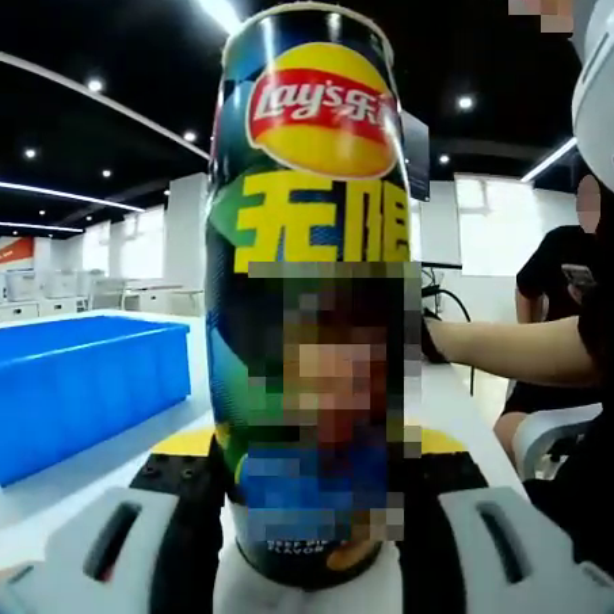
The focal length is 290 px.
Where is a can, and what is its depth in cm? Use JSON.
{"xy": [309, 213], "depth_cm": 5.9}
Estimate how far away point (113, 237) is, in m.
5.225
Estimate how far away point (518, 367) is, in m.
0.281
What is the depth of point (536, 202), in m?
3.796
